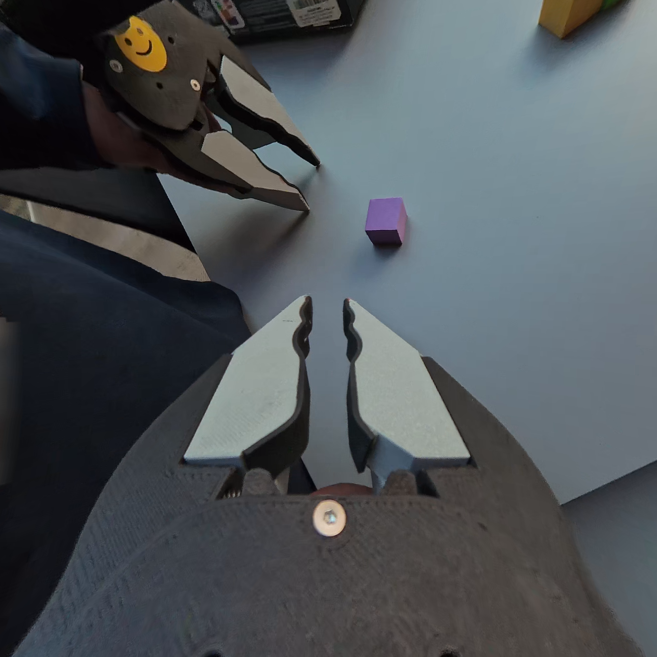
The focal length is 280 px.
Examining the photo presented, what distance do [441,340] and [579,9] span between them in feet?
0.780

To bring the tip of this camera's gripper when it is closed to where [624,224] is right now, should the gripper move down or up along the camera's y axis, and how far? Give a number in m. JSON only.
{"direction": "up", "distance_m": 0.049}

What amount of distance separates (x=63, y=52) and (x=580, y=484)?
1.224ft

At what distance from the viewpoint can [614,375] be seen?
0.527 ft

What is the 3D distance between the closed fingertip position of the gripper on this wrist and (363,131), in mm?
196

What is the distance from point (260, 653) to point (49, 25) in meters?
0.245

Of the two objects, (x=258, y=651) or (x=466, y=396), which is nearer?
(x=258, y=651)

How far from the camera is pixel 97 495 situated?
0.456 feet

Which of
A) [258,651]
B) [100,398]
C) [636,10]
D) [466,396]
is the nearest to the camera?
[258,651]

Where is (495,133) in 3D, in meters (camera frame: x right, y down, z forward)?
(0.125, -0.146, 0.206)

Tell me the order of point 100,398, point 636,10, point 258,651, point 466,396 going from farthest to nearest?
point 636,10 → point 100,398 → point 466,396 → point 258,651

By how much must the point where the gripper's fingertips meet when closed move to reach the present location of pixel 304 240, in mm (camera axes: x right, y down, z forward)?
(-23, -69, 108)

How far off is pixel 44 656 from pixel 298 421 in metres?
0.051

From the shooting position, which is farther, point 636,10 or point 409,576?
point 636,10

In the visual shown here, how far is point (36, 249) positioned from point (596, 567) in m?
0.444

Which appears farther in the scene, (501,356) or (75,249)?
(75,249)

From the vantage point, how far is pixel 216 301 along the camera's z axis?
0.868 ft

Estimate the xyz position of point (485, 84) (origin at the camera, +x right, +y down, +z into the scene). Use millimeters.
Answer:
(122, -191, 215)

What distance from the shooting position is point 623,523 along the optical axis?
19.5cm

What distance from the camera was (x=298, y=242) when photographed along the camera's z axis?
0.263 m

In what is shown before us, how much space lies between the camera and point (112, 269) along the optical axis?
0.222 meters

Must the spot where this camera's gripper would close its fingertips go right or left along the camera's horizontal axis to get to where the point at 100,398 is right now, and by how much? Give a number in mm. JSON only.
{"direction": "left", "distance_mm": 128}

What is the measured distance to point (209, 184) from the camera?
21.1cm

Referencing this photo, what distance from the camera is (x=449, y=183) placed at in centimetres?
21.5

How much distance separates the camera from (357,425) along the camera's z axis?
0.072 meters

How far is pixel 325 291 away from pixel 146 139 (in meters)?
0.157

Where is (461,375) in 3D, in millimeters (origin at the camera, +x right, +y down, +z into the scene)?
(92, 33, 192)
